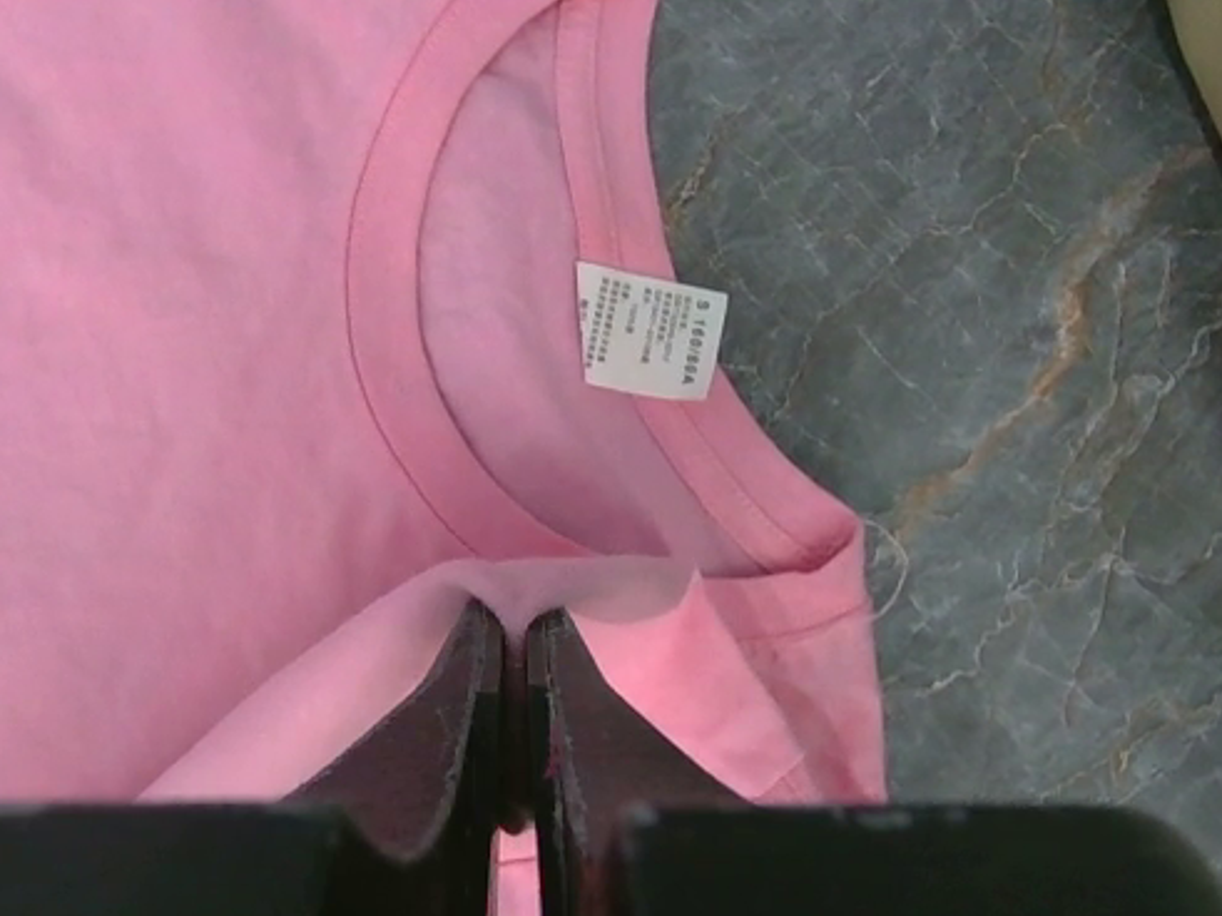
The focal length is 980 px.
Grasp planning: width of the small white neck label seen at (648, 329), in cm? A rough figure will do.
The small white neck label seen at (648, 329): about 4 cm.
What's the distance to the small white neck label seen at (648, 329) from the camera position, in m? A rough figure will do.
The camera is 0.26 m from the small white neck label seen at (648, 329).
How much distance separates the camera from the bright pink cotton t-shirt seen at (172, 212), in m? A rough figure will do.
Depth: 0.26 m.
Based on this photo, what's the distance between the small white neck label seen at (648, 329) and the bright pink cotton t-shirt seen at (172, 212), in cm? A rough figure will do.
~13 cm
